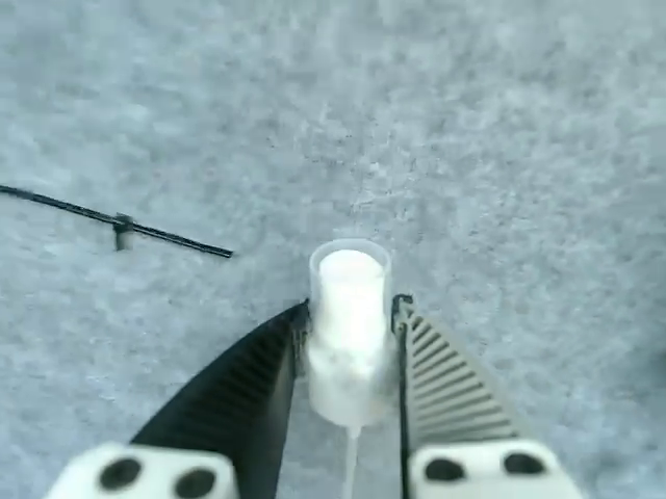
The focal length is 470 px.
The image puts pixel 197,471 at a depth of seventy-five millimetres.
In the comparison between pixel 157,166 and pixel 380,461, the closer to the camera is pixel 157,166.
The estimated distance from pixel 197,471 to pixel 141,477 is eight millimetres.
